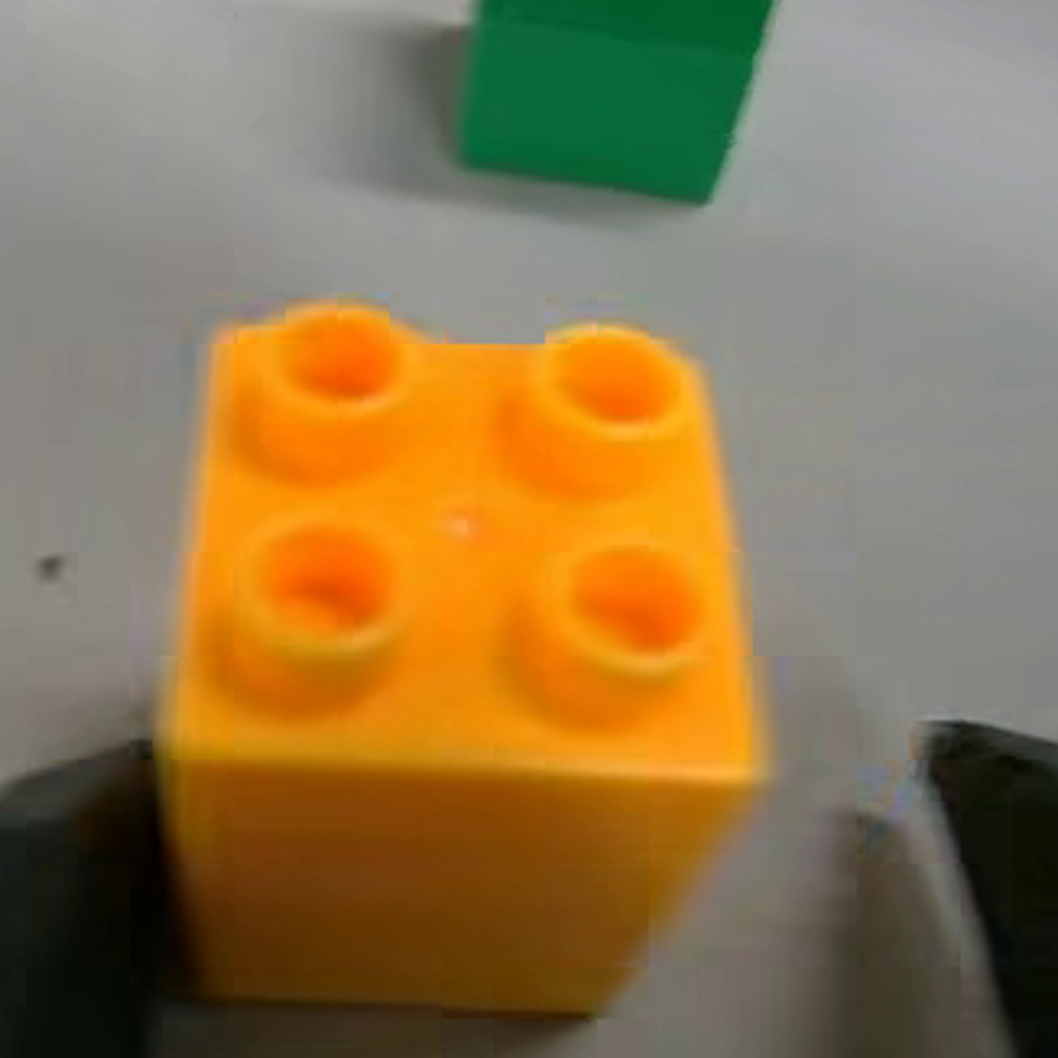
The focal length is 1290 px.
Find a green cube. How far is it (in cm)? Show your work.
Position in the image: (559, 105)
Edges: (465, 88), (734, 129)
Span in pixels = √((734 - 465)² + (129 - 88)²) = 272 px
True span ≈ 3.1 cm
Depth = focal length · true span / span in pixels = 1290 · 3.1 / 272 = 14.7 cm
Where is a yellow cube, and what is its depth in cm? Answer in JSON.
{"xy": [465, 725], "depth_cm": 7.1}
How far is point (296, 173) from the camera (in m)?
0.15
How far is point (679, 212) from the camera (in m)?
0.15
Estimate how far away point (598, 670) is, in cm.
6.9
